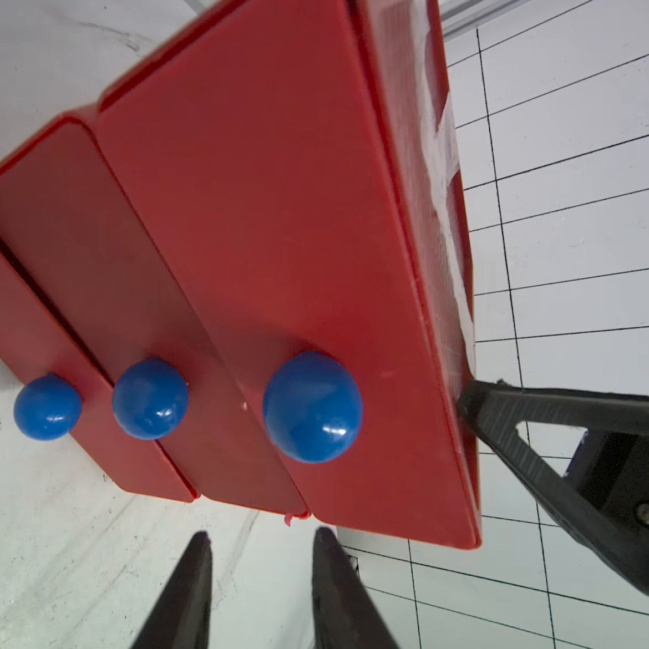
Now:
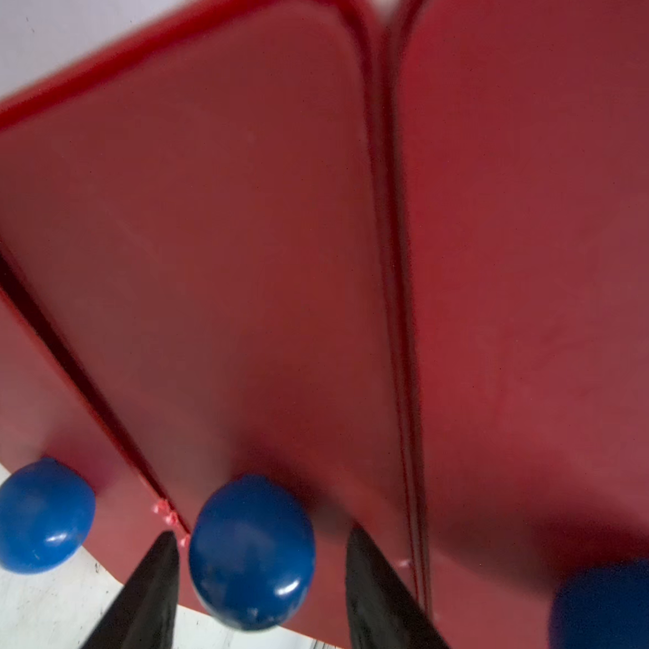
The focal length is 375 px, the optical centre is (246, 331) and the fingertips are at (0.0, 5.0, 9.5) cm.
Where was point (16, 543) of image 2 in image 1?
[32, 422]
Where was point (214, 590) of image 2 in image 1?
[123, 415]
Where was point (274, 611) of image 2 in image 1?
[159, 424]
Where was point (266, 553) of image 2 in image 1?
[151, 393]
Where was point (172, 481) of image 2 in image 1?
[116, 374]
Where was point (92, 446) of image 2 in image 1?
[76, 363]
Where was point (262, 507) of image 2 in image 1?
[149, 369]
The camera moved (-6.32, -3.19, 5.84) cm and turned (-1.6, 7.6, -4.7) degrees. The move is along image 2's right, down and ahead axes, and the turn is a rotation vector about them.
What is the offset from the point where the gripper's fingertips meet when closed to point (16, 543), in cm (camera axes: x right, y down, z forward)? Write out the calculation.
Same point in image 1: (32, 422)
Lens distortion: small
Without the rotation = (32, 422) rotated by (1.6, -7.6, 4.7) degrees = (-45, 397)
Parallax in y = 397 - 543 = -146 px
Pixels from centre = 397 - 331 = 66 px
Depth = (focal length × move down - pixels from centre × move ahead) / parallax = (375 × (-3.19) - 66 × 5.84) / (-146) = (-1196.25 - 385.44) / (-146) = -1581.69 / (-146) = 10.8 cm
Right of the camera ≈ -6.7 cm
Down from the camera ≈ 5.8 cm
From the fingertips = (right, down, depth) - fingertips = (-6.7, 5.8, 10.8) - (0.0, 5.0, 9.5) = (-6.7, 0.8, 1.3) cm
Between the fingers? no
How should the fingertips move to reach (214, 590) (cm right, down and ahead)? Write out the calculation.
Same point in image 1: (123, 415)
Lens distortion: small
Without the rotation = (123, 415) rotated by (1.6, -7.6, 4.7) degrees = (59, 395)
Parallax in y = 395 - 590 = -195 px
Pixels from centre = 395 - 331 = 64 px
Depth = (focal length × move down - pixels from centre × move ahead) / parallax = (375 × (-3.19) - 64 × 5.84) / (-195) = (-1196.25 - 373.76) / (-195) = -1570.01 / (-195) = 8.1 cm
Right of the camera ≈ -0.7 cm
Down from the camera ≈ 5.2 cm
From the fingertips = (right, down, depth) - fingertips = (-0.7, 5.2, 8.1) - (0.0, 5.0, 9.5) = (-0.7, 0.2, -1.4) cm
Between the fingers? yes
